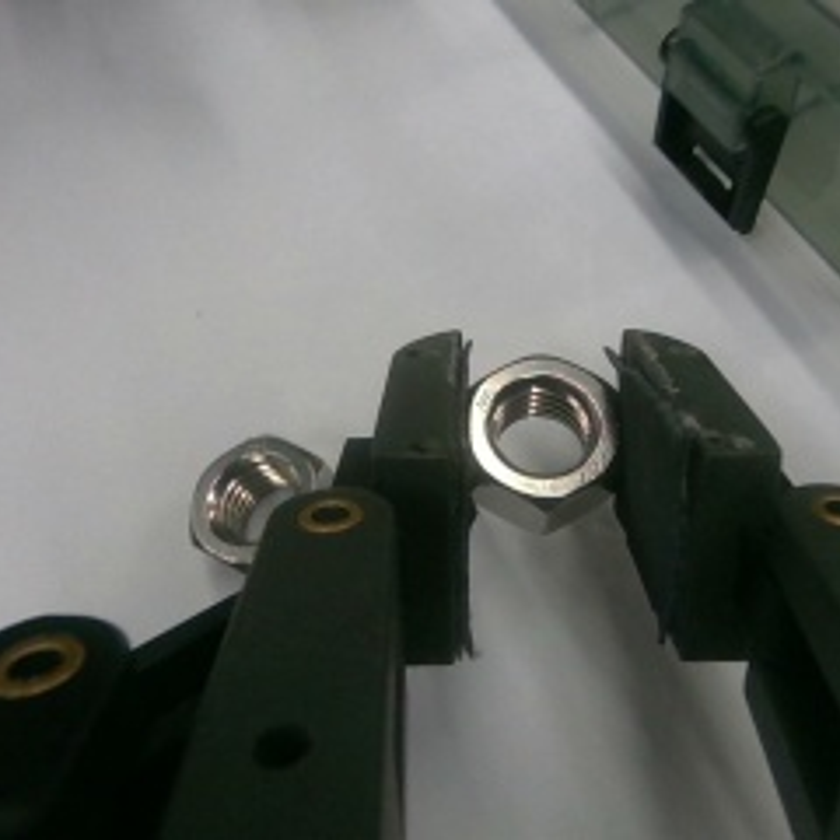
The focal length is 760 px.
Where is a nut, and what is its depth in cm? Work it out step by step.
Position in the image: (537, 386)
Edge pixels: (542, 358), (542, 533)
Span in pixels = 533 - 358 = 175 px
Actual span ~ 2.3 cm
Distance = focal length * actual span / span in pixels = 760 * 2.3 / 175 = 10.0 cm
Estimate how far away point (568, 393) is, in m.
0.101
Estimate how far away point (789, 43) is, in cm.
10.8
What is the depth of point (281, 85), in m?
0.181
